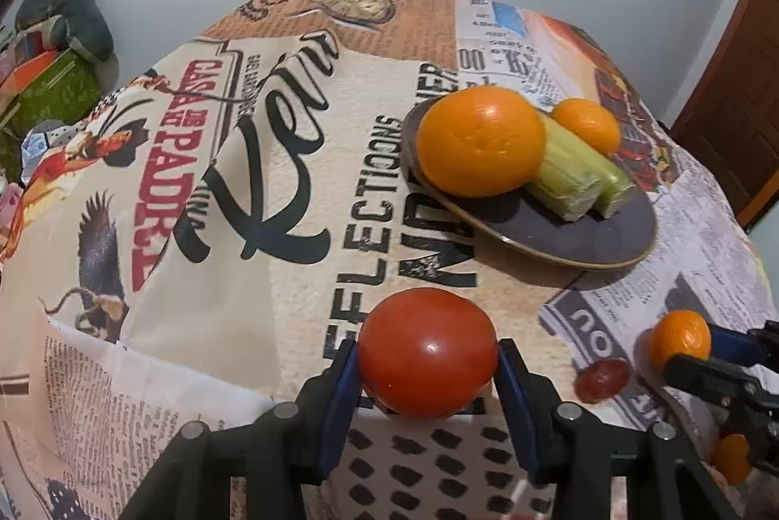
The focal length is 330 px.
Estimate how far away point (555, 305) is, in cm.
16.6
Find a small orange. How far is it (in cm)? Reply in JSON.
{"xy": [481, 140], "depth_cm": 13.7}
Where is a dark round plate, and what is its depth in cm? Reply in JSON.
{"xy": [621, 240], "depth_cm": 19.1}
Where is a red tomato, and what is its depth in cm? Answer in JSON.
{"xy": [427, 347], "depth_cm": 9.7}
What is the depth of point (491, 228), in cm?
16.0
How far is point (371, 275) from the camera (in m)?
0.157
